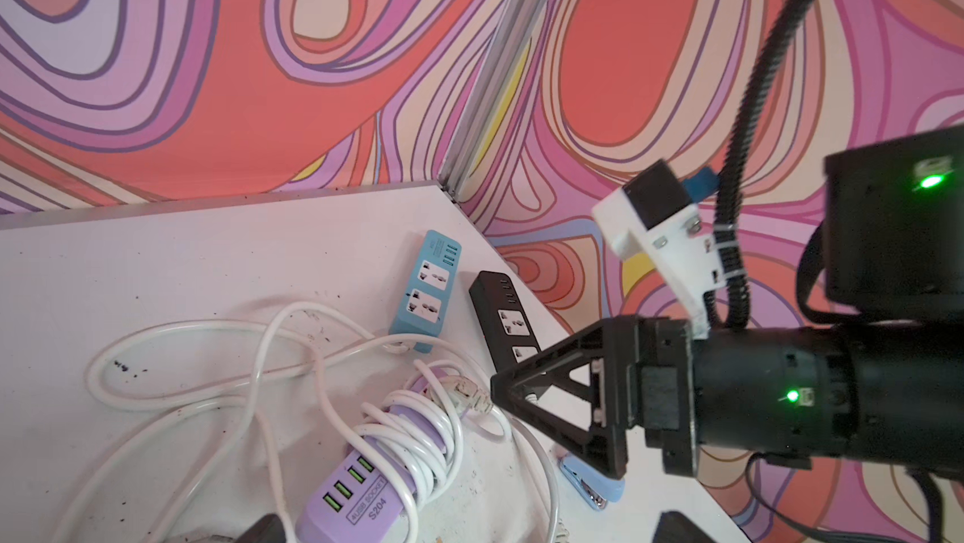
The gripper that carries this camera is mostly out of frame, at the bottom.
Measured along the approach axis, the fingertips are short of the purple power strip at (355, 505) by 0.099 meters.
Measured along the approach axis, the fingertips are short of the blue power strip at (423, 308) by 0.315 meters.
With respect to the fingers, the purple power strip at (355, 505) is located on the left.
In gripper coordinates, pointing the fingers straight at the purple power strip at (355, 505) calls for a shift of 0.070 meters to the left and 0.112 meters down.
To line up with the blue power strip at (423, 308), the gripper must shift left.
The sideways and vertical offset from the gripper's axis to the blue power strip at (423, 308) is 0.049 meters to the left and 0.088 meters down.
